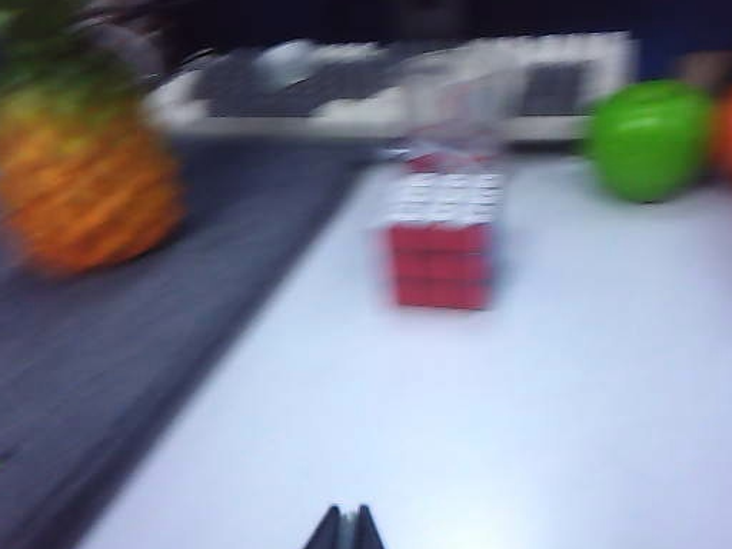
So how much further back is the spot at x=536, y=286 than the spot at x=585, y=445, then?
A) 9.7 cm B) 19.2 cm C) 4.9 cm D) 38.2 cm
=> A
how far away is the spot at x=265, y=236 from the spot at x=155, y=17
A) 55.0 cm B) 35.9 cm C) 84.3 cm D) 129.2 cm
=> B
Estimate, in the real 3D scene, the distance from the spot at x=585, y=445 to the spot at x=259, y=473.
A) 30.0 cm B) 3.1 cm C) 6.6 cm D) 14.1 cm
=> D
